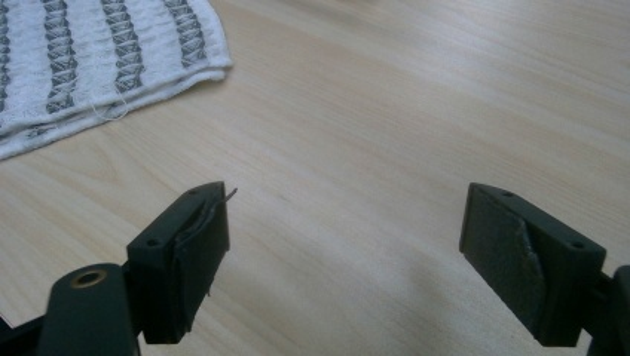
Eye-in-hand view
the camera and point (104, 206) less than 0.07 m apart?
no
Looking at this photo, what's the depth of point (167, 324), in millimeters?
about 64 mm
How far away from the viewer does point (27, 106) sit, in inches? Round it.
about 7 in
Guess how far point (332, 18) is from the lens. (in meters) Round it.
about 0.19 m
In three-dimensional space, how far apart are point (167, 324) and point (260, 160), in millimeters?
about 89 mm
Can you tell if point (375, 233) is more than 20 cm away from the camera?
no
